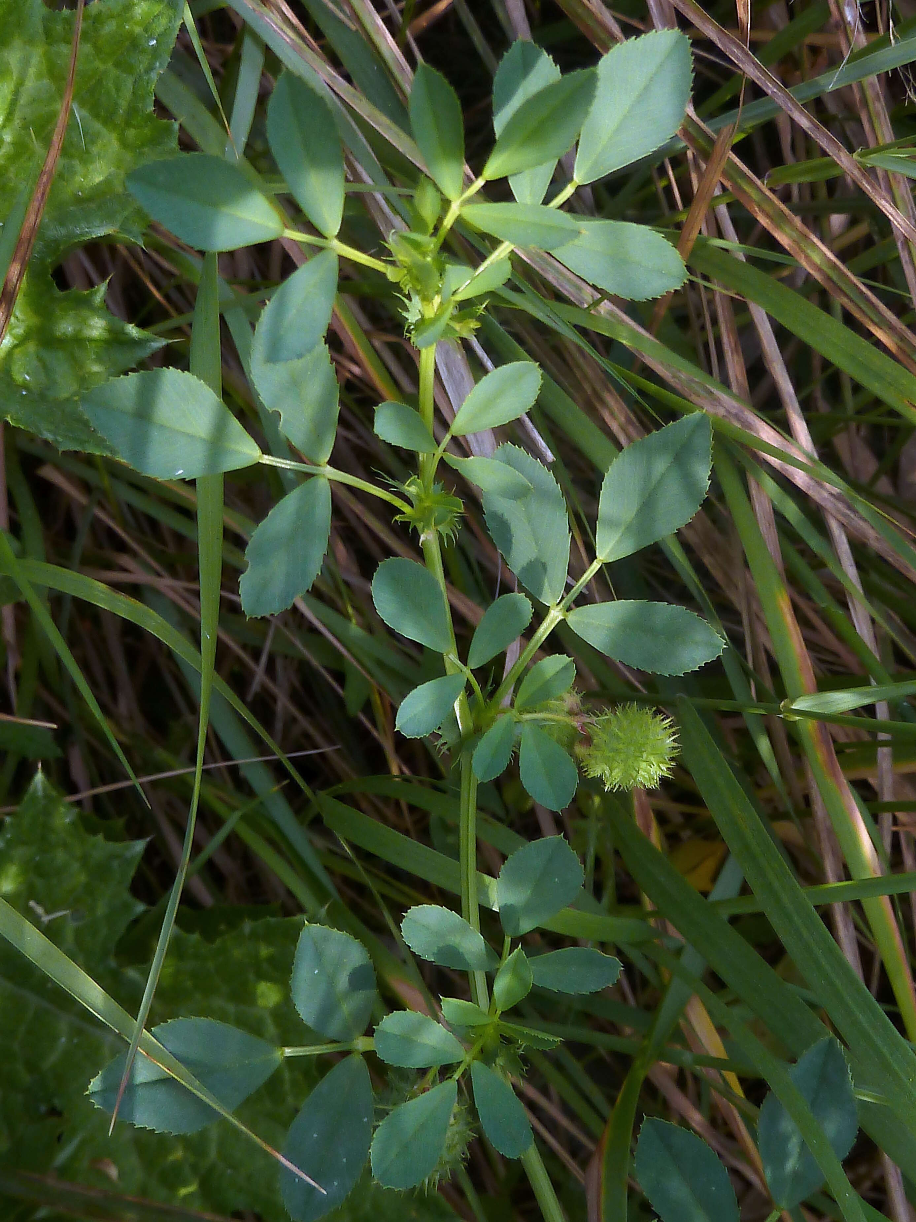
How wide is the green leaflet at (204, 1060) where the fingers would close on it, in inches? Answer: Around 0.4 inches
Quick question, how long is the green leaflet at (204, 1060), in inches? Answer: Around 0.7 inches
